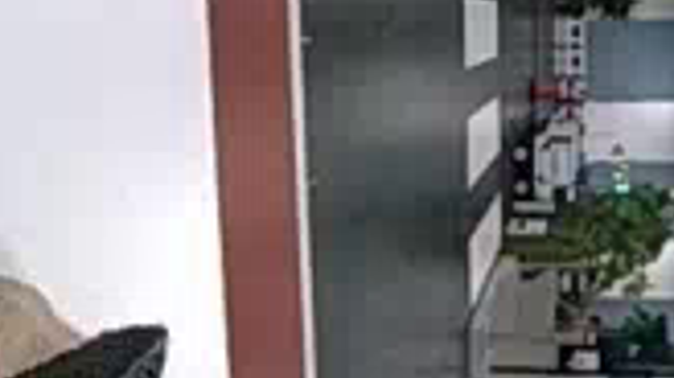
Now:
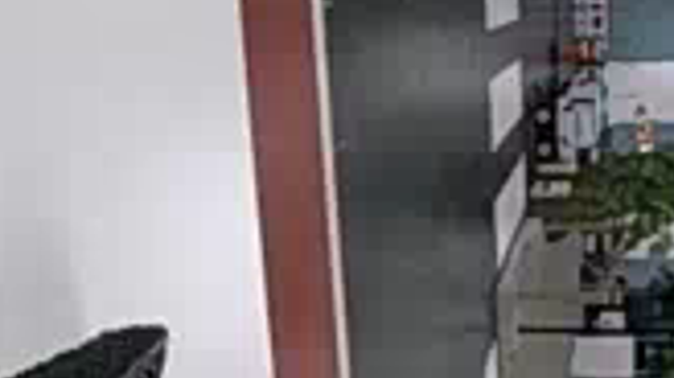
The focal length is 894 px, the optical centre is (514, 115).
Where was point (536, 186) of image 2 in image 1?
[512, 224]
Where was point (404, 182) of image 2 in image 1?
[378, 219]
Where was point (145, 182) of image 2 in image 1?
[109, 232]
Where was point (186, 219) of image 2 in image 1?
[149, 267]
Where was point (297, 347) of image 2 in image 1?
out of view
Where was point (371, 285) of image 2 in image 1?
[342, 322]
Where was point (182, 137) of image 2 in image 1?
[148, 187]
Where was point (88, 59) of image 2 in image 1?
[57, 114]
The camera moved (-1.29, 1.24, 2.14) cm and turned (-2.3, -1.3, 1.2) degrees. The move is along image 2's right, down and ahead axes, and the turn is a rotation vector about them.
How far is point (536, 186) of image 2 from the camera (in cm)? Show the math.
Same point in image 1: (512, 224)
Lens distortion: small
With the camera's turn undone = (512, 224) rotated by (2.3, 1.3, -1.2) degrees = (534, 188)
Disparity in x = 534 - 536 = -2 px, too small to triangulate
Depth ≈ 932.5 cm
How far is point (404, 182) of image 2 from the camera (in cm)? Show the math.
Same point in image 1: (378, 219)
Lens distortion: small
With the camera's turn undone = (378, 219) rotated by (2.3, 1.3, -1.2) degrees = (401, 185)
Disparity in x = 401 - 404 = -3 px, too small to triangulate
Depth ≈ 424.8 cm
